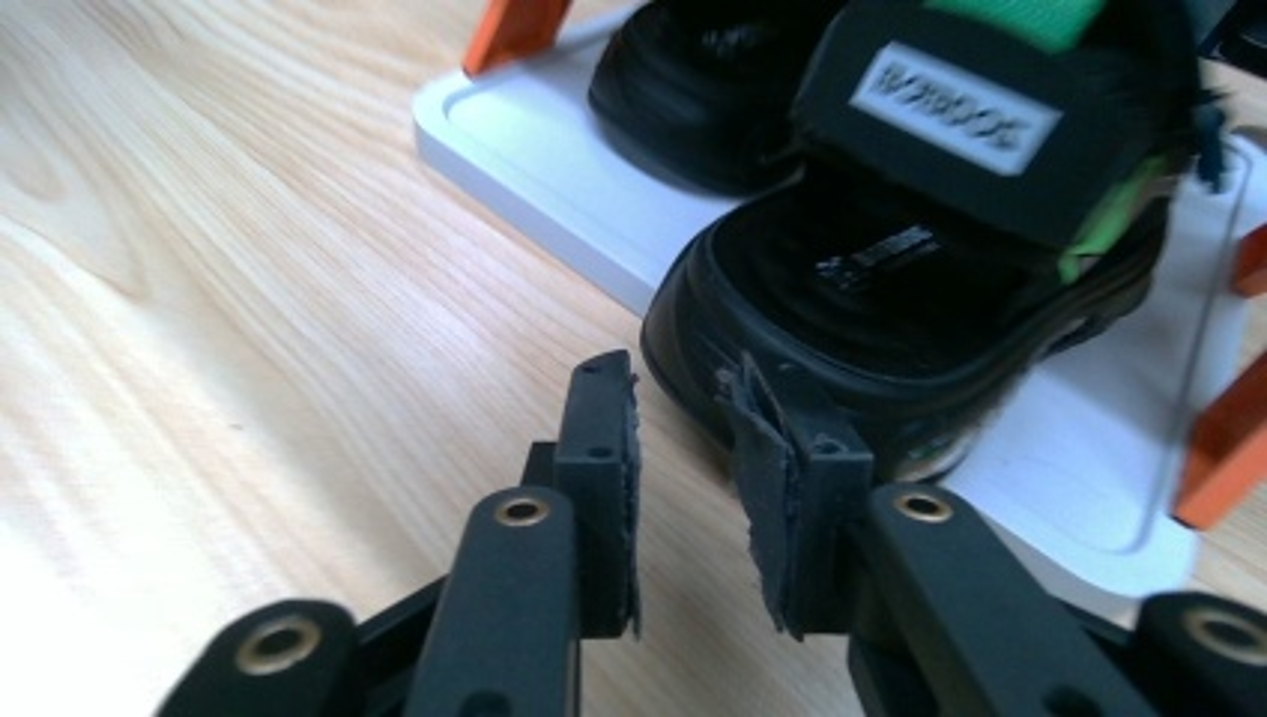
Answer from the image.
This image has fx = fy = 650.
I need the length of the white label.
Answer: 2.8 centimetres
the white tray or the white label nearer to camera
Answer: the white label
